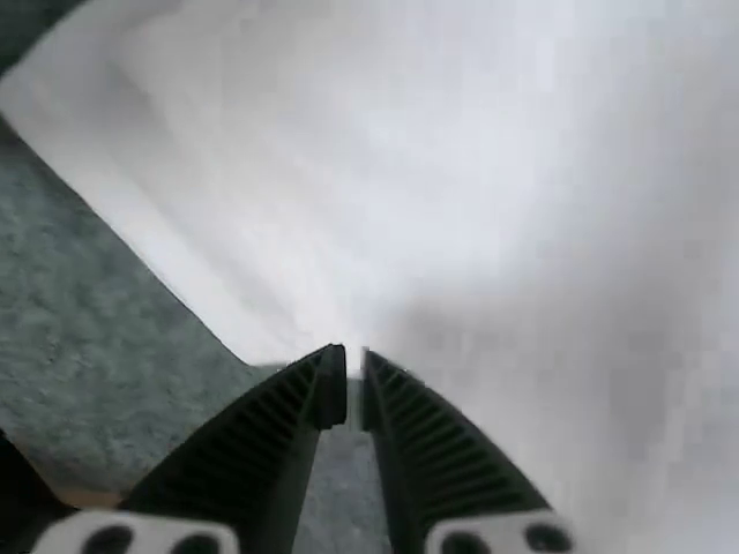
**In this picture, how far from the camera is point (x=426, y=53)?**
13.6 centimeters

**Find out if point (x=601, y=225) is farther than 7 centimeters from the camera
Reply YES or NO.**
YES

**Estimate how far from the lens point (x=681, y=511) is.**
21.4 centimeters

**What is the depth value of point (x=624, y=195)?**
15.2 centimeters

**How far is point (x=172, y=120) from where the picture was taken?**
14.6 centimeters

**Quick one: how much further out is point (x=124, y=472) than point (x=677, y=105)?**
7.4 centimeters

